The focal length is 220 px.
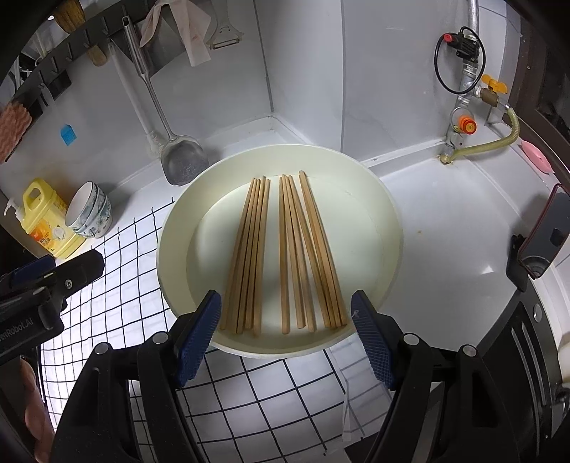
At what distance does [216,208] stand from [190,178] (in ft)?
0.449

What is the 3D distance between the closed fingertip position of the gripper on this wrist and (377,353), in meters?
0.066

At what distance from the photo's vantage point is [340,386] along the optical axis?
0.201 meters

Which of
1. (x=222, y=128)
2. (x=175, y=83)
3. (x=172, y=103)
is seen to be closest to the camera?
(x=175, y=83)

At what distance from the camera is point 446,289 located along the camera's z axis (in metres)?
0.242

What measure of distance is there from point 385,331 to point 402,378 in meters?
0.024

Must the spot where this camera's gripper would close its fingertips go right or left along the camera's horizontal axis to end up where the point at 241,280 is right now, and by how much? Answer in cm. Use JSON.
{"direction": "left", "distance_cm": 5.5}

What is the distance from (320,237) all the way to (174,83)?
0.406 m

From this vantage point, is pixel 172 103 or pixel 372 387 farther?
pixel 172 103

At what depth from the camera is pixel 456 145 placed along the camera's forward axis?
298mm

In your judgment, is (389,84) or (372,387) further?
(389,84)

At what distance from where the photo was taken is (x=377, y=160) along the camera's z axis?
1.082ft

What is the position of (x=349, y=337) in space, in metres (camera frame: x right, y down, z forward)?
(0.074, 0.111, 0.231)

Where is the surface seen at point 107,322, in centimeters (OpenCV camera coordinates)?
(-30.8, 13.8, 26.4)

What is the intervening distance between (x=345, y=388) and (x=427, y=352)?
0.186 m

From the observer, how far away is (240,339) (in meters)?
0.216

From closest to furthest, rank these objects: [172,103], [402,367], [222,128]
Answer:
[402,367]
[172,103]
[222,128]

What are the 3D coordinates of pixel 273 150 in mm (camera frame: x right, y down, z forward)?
(-19, -141, 313)

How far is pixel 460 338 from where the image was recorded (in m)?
0.202

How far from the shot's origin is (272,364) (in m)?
0.224

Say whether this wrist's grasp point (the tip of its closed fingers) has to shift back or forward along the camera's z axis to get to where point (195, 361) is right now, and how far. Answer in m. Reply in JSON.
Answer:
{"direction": "back", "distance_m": 0.055}

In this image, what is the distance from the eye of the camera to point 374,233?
0.894 feet

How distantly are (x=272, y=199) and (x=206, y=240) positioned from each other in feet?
0.373

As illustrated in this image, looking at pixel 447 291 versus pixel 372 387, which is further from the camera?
pixel 447 291

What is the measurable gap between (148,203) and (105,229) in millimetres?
124

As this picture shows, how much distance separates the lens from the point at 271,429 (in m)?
0.179

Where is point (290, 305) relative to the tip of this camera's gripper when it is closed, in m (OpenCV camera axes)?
(0.004, 0.034, 0.110)
